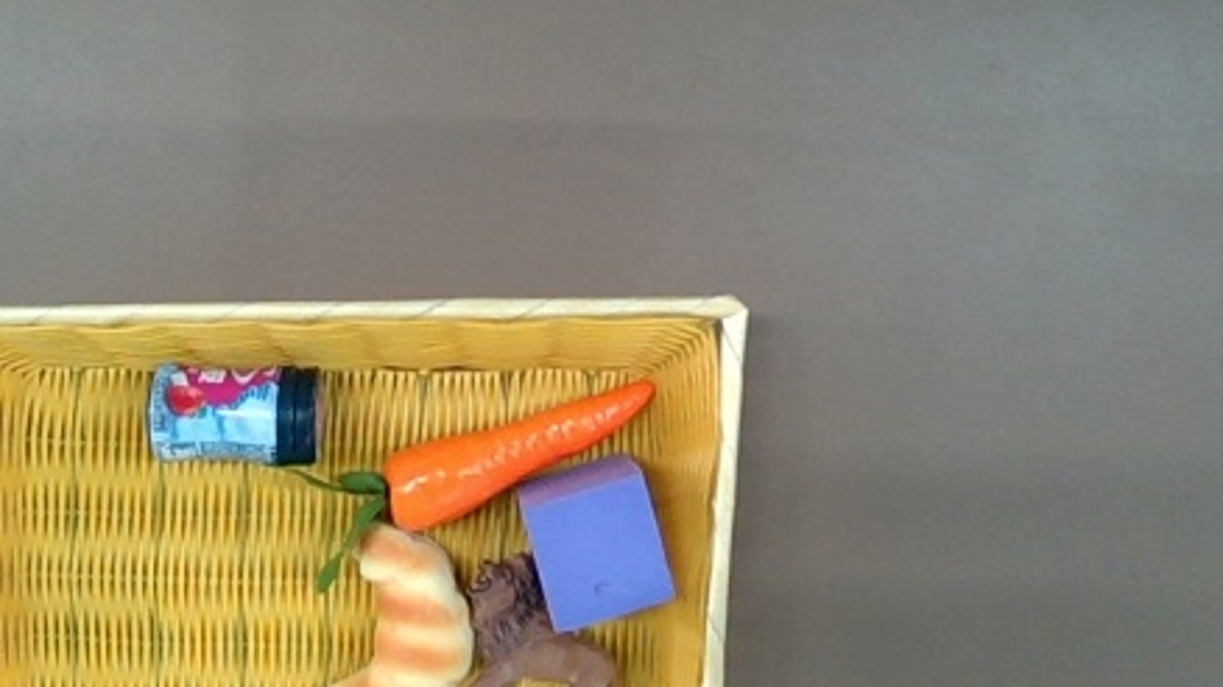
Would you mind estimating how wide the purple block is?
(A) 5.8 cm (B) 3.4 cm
(A) 5.8 cm

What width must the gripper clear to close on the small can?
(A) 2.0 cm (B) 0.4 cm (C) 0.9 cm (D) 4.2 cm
(D) 4.2 cm

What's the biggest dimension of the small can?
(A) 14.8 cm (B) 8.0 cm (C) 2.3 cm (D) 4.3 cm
(B) 8.0 cm

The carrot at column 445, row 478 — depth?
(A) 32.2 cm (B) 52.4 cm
(B) 52.4 cm

